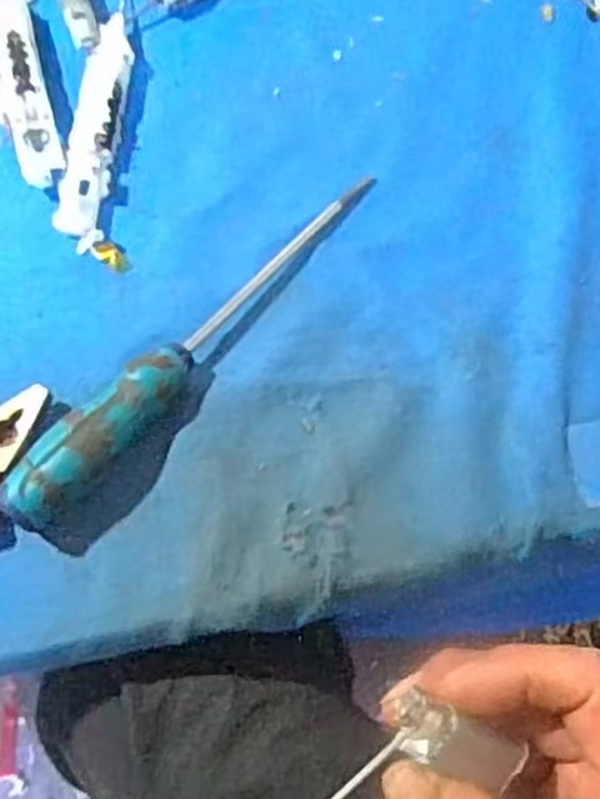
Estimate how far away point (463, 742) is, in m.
0.25
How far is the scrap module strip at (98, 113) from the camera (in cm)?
46.0
